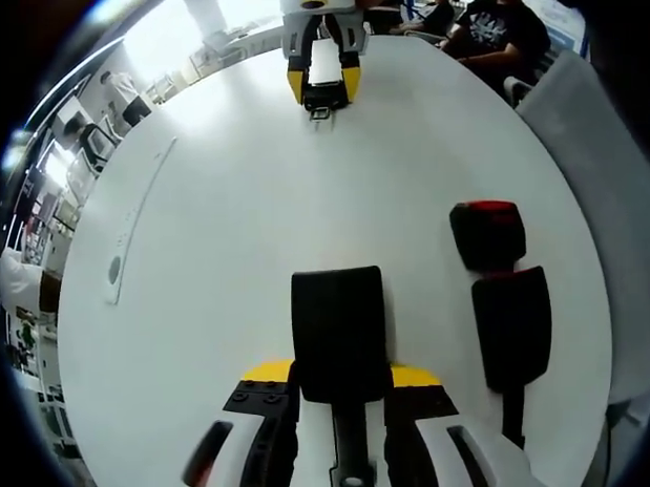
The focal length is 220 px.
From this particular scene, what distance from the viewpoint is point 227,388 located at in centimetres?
12.9

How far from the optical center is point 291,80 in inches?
8.56

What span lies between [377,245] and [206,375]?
6.63 inches

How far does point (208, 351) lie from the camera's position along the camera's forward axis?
14.4 centimetres

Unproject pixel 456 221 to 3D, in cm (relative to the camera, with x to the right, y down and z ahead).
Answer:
(8.8, -1.6, 13.1)

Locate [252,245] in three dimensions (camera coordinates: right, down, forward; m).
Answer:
(-0.059, 0.001, 0.173)

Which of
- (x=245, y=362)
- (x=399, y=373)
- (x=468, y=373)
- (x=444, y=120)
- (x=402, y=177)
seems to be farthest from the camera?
(x=444, y=120)

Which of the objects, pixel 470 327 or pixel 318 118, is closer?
pixel 470 327

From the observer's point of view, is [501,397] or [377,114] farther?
[377,114]

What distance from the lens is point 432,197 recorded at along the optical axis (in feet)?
0.532

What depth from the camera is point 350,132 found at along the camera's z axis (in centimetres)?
20.9

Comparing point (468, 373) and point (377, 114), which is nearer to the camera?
point (468, 373)

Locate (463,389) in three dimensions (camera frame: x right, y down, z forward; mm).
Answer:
(90, 96, 101)

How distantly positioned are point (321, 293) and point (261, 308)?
0.216 ft

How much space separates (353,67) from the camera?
0.644 ft

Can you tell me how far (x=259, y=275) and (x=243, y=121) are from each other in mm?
229

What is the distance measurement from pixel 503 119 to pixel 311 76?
0.990 feet

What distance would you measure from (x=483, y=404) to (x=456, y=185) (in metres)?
0.176

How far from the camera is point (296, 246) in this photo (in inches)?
6.51

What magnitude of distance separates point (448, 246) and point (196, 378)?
22.4 centimetres

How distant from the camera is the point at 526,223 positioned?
0.137 m

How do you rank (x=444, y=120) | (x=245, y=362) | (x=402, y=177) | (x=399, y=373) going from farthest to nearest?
(x=444, y=120) → (x=402, y=177) → (x=245, y=362) → (x=399, y=373)

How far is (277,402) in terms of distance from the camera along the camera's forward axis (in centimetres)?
6.5
